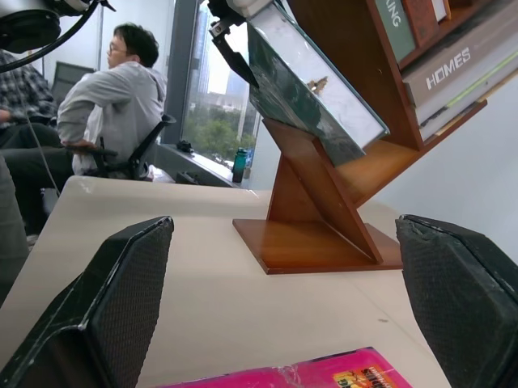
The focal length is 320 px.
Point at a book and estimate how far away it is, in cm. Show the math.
Pixel: (400, 27)
Edge pixels: (385, 31), (408, 22)
Span in the image = √((408 - 385)² + (31 - 22)²) = 25 px
True span ≈ 2.8 cm
Depth = focal length × true span / span in the image = 320 × 2.8 / 25 = 35.8 cm
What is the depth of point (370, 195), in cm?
41.7
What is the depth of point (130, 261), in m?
0.071
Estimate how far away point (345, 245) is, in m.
0.500
